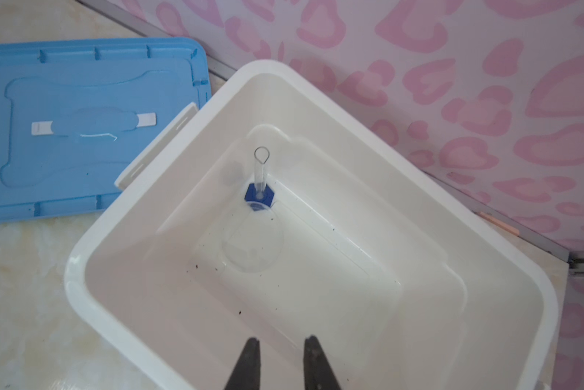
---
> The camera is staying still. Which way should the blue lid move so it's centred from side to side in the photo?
right
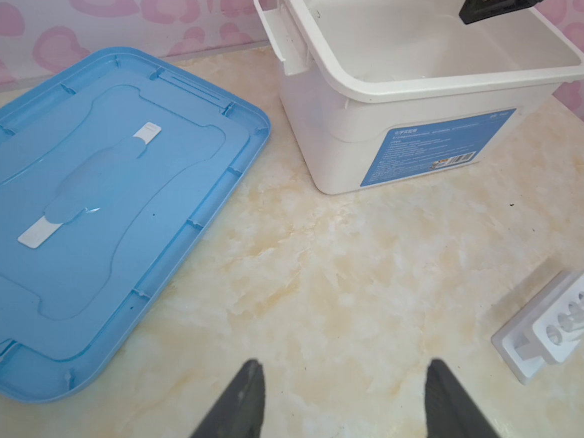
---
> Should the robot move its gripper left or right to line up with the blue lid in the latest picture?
left
